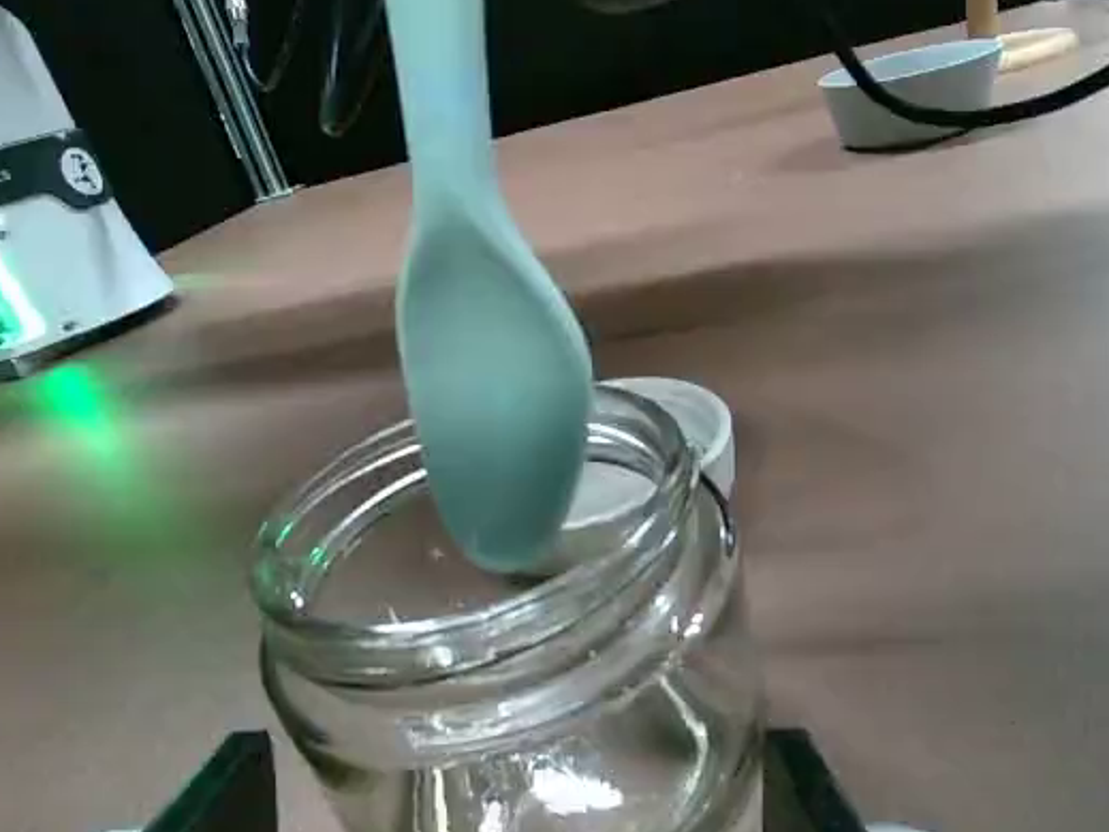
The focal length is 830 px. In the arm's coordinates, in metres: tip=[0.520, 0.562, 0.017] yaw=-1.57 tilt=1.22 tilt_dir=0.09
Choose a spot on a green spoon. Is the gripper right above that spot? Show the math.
Green spoon: at (492, 339)
Going straight down, the gripper lands at: (549, 806)
Gap right in the image ≈ 0.013 m (measured parallel to the ground, though from here the point appears left of the landing spot)
Gap up in the image ≈ 0.020 m
Image right, in the arm's axes = (cos(yaw), sin(yaw)) = (cos(-1.57), sin(-1.57)) = (0.001, -1.000)
Image up, in the arm's axes = (-sin(yaw), cos(yaw)) = (1.000, 0.001)
Move = gap right · image right + gap up · image up = 0.013 · (0.001, -1.000) + 0.020 · (1.000, 0.001) = (0.020, -0.013) m
Goal = tip + move = (0.520, 0.562) + (0.020, -0.013) = (0.540, 0.549) m
Length of the move = √(0.020² + (-0.013)²) = 0.024 m
Lined up (within 0.02 m)? 0.024 ≥ 0.02, so no
